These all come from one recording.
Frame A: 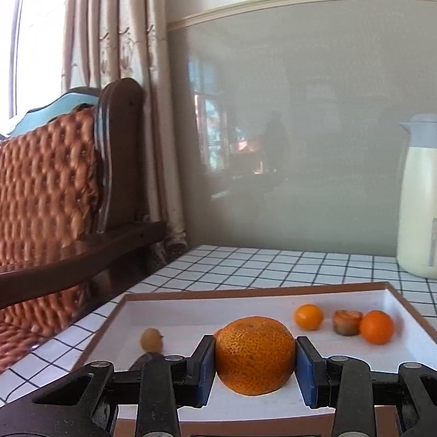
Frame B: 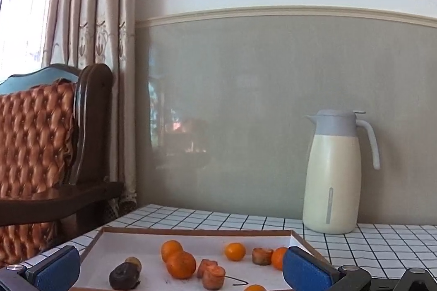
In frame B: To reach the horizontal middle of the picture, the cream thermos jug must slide left.
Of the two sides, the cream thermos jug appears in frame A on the right.
